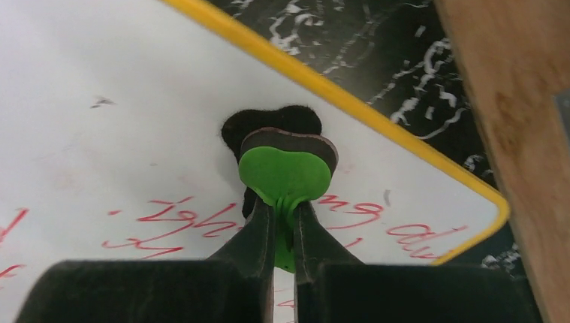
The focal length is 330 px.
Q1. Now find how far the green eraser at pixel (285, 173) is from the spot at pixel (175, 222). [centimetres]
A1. 7.7 centimetres.

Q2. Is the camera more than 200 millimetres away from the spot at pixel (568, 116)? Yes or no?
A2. Yes.

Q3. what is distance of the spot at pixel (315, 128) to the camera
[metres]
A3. 0.128 metres.

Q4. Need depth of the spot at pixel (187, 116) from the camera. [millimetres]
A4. 125 millimetres.

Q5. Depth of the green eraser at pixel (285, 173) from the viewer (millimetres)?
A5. 119 millimetres.

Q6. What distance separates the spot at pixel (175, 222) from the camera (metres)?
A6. 0.165 metres.

